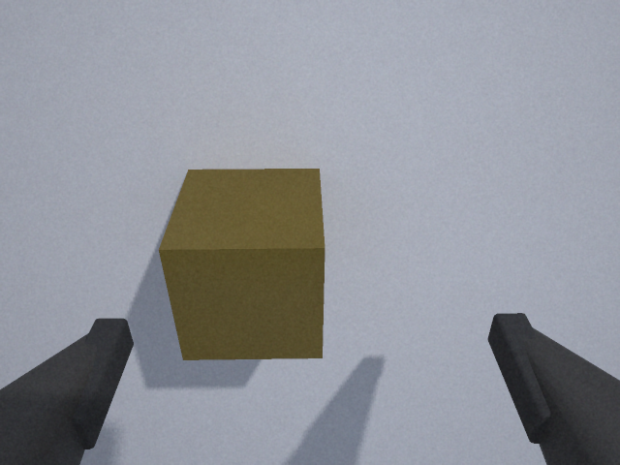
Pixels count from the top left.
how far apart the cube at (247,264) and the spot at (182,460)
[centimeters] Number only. 13
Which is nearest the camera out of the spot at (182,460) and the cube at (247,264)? cube at (247,264)
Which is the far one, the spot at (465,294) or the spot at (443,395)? spot at (443,395)
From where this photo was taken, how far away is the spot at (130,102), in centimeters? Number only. 11
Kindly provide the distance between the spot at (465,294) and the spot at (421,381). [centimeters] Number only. 4
